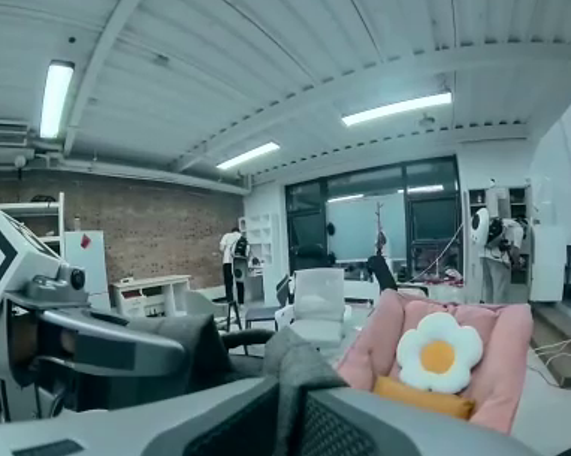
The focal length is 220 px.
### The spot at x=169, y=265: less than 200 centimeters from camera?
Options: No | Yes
No

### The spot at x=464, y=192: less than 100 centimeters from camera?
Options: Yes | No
No

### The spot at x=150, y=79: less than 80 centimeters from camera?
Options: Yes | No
No

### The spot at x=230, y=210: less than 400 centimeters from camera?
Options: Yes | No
No

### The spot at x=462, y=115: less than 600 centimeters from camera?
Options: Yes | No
Yes

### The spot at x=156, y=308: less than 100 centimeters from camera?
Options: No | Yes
No

